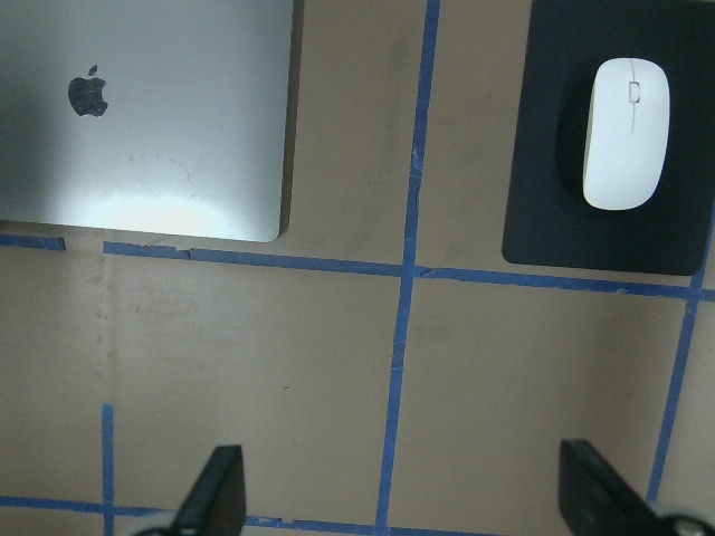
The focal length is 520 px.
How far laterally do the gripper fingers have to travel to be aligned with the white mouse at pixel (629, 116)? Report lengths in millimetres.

Roughly 185 mm right.

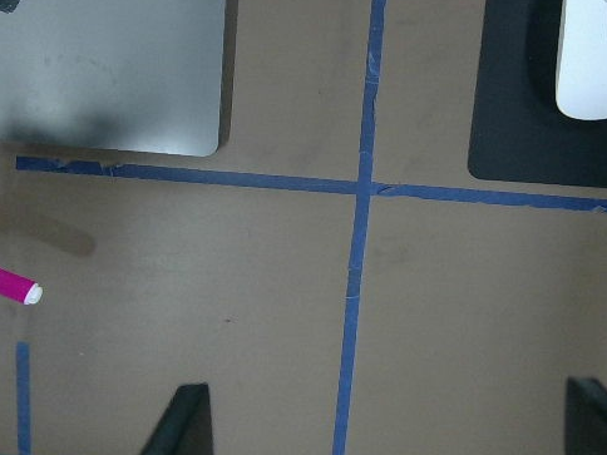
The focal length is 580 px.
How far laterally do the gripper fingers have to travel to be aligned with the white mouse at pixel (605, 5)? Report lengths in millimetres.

Roughly 162 mm right.

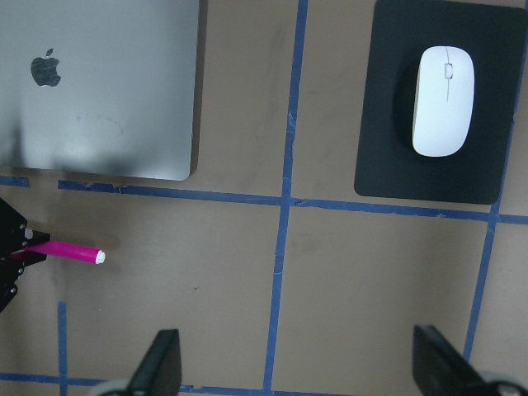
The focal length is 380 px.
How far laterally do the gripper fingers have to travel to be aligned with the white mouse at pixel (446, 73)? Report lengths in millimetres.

Roughly 169 mm right.

